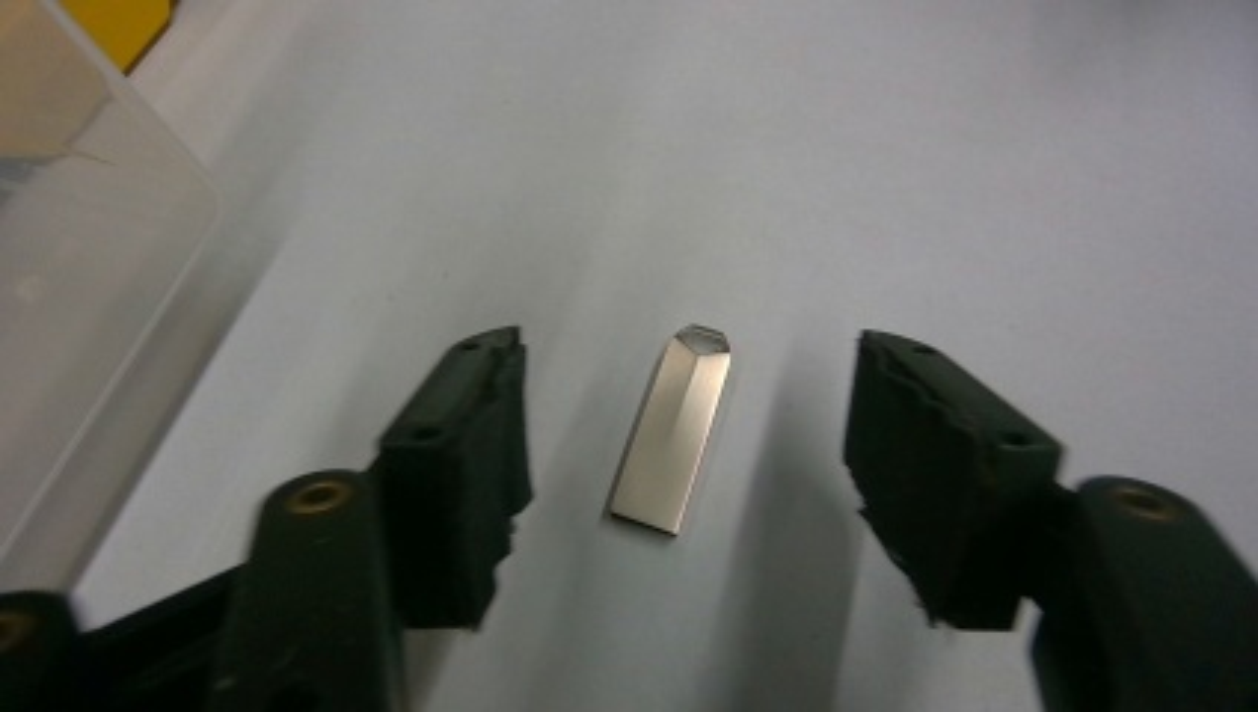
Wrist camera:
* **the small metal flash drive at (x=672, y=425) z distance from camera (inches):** 4.6
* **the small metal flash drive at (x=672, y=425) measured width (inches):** 0.5
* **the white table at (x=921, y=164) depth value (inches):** 5.6
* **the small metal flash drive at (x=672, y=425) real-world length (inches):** 1.5
